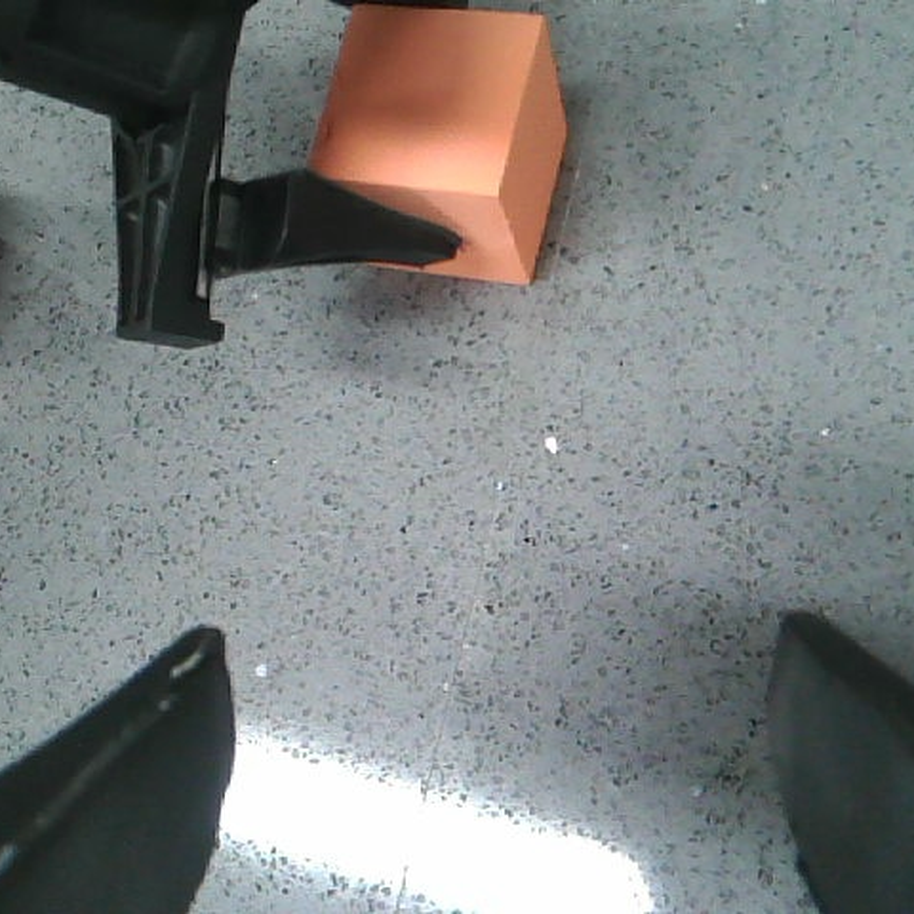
Someone who gets it right says the bright glare strip near (328, 817) is on which side of the gripper in the camera view, left or right?
Left.
In a y-up frame laid over the photo, is the y component of the offset vector from the bright glare strip near (328, 817) toward the orange block near (442, 124) negative or positive?
Positive.
